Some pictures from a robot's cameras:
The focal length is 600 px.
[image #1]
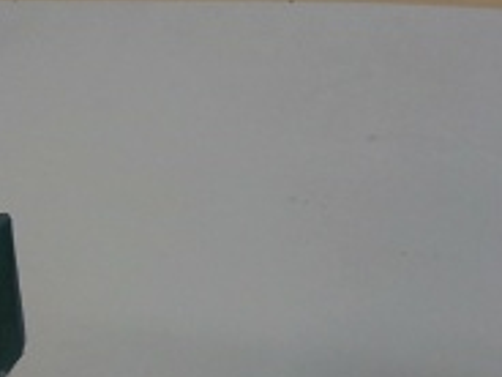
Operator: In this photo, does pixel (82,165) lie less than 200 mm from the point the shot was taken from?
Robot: no
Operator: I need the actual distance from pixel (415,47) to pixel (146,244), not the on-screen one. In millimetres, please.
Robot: 182 mm
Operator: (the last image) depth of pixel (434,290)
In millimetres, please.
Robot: 214 mm
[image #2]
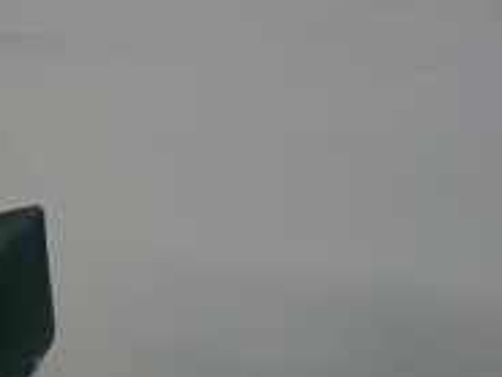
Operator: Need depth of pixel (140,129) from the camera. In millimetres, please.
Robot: 248 mm
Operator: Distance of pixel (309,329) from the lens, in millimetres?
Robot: 179 mm
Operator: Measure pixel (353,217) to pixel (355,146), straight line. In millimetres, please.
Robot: 33 mm
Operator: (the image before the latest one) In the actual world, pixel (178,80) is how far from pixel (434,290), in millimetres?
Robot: 180 mm
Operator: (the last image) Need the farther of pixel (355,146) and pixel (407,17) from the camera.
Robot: pixel (407,17)
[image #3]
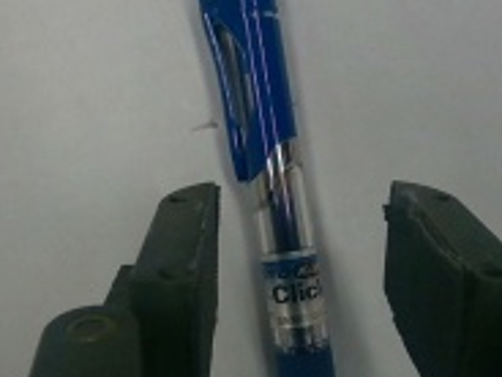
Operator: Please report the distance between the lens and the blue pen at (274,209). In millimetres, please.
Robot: 102 mm
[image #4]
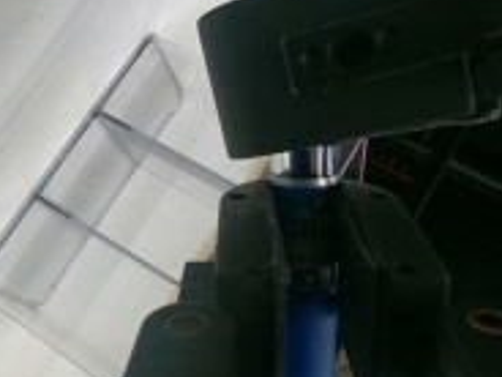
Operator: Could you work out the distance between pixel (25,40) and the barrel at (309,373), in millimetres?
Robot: 147 mm
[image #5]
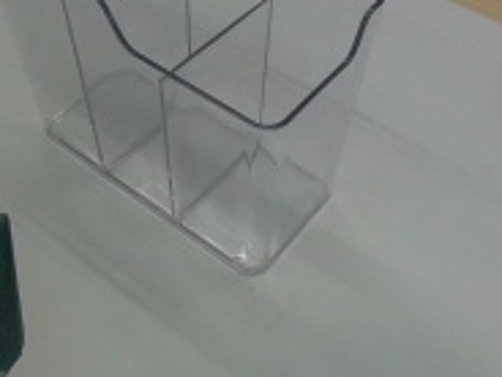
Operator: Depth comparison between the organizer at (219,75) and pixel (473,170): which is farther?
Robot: pixel (473,170)
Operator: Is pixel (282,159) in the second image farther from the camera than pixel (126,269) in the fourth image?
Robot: no
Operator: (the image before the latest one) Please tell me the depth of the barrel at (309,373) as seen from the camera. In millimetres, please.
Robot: 91 mm
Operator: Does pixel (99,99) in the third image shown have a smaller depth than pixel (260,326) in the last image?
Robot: yes
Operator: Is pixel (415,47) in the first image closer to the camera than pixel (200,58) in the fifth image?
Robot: no
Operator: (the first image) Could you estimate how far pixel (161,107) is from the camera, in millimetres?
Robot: 309 mm
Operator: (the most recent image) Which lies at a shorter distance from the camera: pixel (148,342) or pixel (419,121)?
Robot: pixel (148,342)
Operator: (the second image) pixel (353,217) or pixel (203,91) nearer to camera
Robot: pixel (353,217)
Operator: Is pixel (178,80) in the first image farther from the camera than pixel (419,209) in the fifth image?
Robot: yes
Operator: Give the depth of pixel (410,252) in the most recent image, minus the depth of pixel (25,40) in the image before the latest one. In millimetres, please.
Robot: 57 mm
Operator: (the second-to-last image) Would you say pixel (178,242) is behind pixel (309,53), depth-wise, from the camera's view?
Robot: yes
